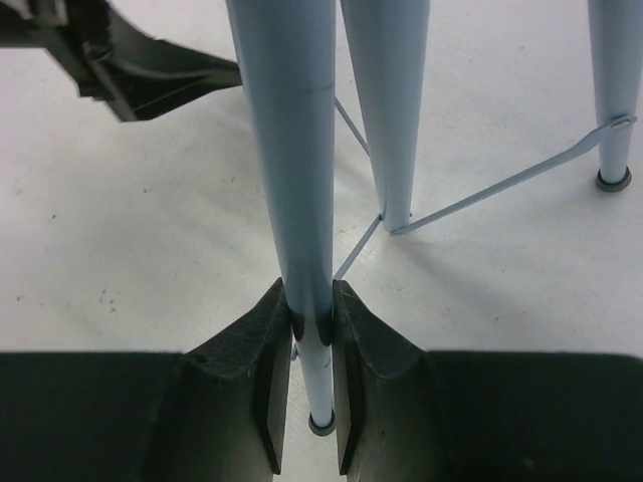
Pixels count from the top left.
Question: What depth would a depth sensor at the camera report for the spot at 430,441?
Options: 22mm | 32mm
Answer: 32mm

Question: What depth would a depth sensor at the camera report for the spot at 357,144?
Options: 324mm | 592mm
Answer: 324mm

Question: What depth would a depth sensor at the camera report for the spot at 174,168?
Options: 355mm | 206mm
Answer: 355mm

